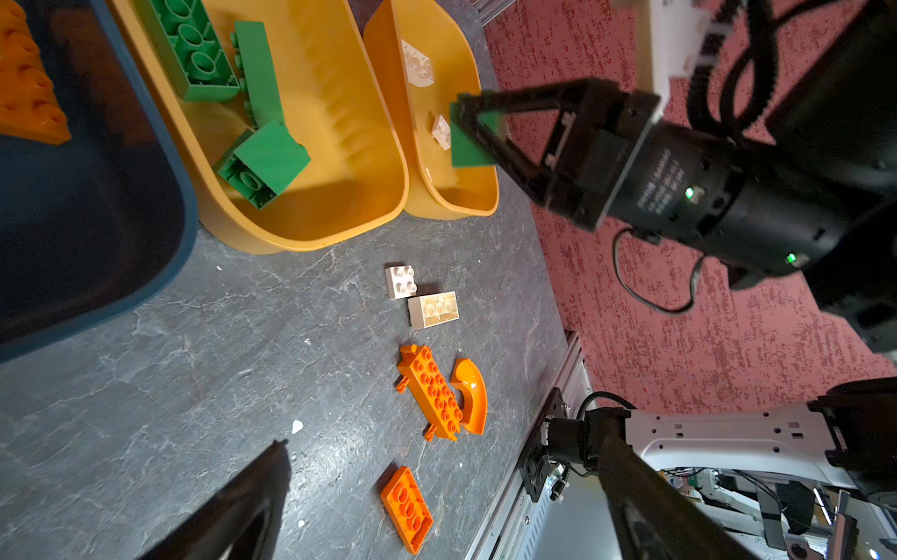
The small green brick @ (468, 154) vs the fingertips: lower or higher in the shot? The small green brick @ (468, 154) is higher in the shot.
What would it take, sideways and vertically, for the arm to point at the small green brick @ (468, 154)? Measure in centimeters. Correction is 1.7 cm to the right and 6.0 cm up.
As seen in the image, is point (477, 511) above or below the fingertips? In the image, point (477, 511) is below the fingertips.
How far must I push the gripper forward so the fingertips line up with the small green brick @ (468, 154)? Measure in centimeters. Roughly 17.4 cm ahead of the tips.
